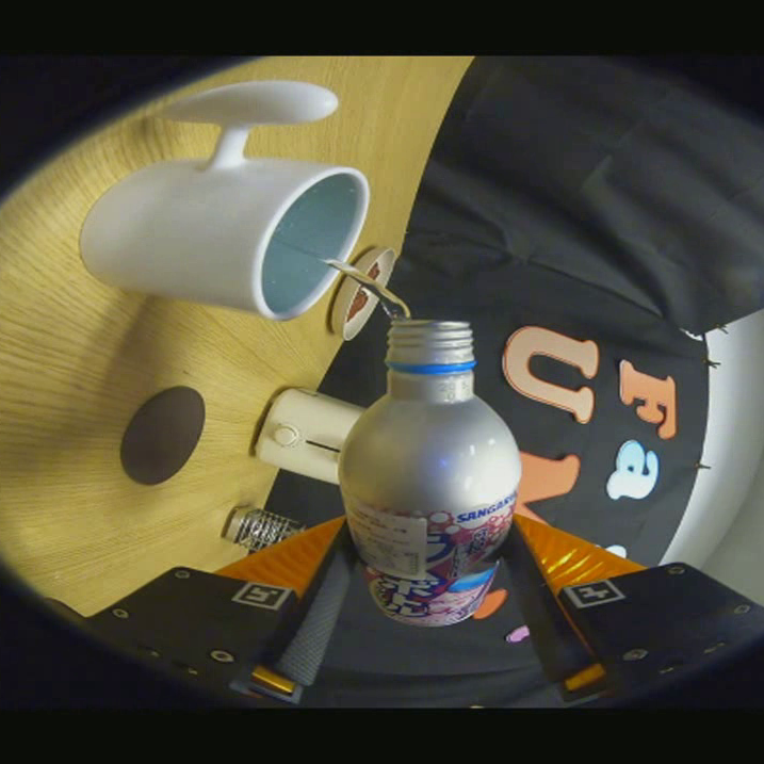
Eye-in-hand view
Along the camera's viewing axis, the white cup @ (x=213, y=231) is 68 millimetres out.
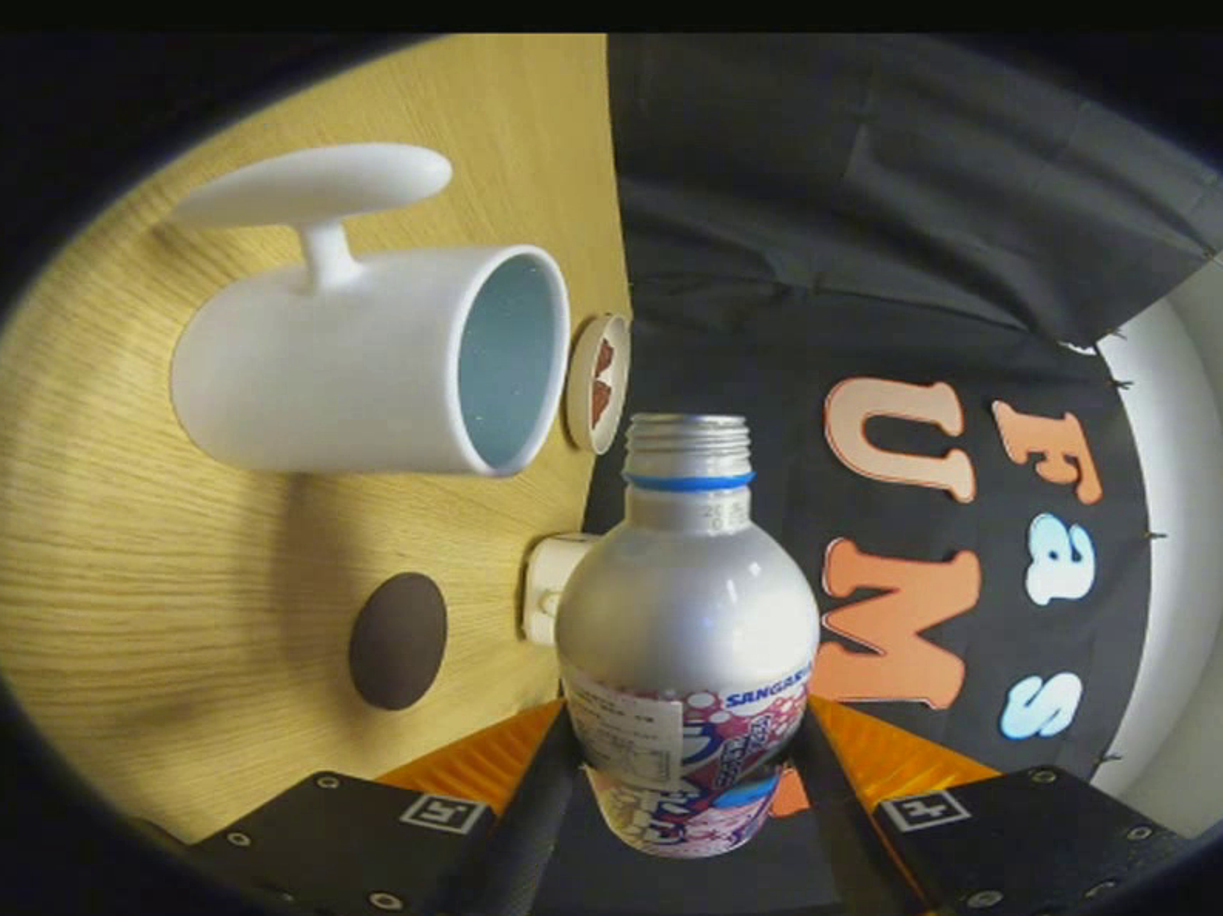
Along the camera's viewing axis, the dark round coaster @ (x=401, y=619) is 257 millimetres out.
